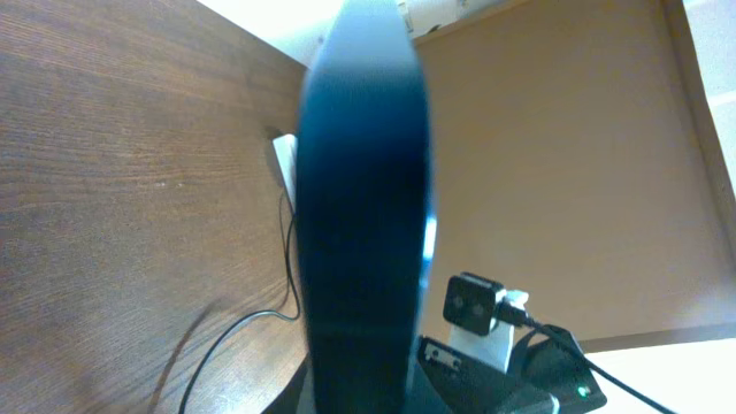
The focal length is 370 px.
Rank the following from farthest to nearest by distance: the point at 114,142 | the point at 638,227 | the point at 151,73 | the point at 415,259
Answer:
the point at 638,227 > the point at 151,73 > the point at 114,142 > the point at 415,259

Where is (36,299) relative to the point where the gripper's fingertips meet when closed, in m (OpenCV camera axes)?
(-0.206, 0.023, 0.135)

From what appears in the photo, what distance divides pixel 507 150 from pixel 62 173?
80.5cm

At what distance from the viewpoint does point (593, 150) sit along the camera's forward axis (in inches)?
32.14

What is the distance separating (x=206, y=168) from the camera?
1.391ft

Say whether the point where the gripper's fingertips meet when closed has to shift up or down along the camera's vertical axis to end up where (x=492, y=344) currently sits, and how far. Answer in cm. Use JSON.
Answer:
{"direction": "down", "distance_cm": 7.7}

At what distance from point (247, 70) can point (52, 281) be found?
17.22 inches

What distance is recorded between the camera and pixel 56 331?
0.236 meters

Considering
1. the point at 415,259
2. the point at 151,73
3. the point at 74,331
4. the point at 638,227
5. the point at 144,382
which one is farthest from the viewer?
the point at 638,227

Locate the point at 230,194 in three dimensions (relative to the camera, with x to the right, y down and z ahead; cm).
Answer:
(-16.9, -1.6, 45.6)

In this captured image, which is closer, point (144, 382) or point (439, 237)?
point (144, 382)

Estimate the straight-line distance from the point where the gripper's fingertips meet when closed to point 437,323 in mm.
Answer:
871

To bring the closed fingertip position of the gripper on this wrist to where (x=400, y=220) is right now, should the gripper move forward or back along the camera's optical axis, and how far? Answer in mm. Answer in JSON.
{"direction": "back", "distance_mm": 44}

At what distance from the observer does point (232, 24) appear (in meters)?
0.585

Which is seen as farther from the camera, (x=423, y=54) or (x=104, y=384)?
(x=423, y=54)

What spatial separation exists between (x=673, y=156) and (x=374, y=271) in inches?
38.74

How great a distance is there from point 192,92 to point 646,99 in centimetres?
88.0

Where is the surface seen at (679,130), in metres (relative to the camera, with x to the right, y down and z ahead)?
(0.655, -0.163, 0.780)

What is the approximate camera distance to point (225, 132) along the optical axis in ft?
1.585

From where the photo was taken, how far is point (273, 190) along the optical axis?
22.11 inches

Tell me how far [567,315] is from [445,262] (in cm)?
29.7

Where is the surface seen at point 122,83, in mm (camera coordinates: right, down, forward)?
(-228, -115, 343)

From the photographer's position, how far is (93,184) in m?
0.288

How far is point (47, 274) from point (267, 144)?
374 millimetres

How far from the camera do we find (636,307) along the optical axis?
32.19 inches

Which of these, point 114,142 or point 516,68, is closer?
point 114,142

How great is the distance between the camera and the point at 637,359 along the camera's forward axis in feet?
3.035
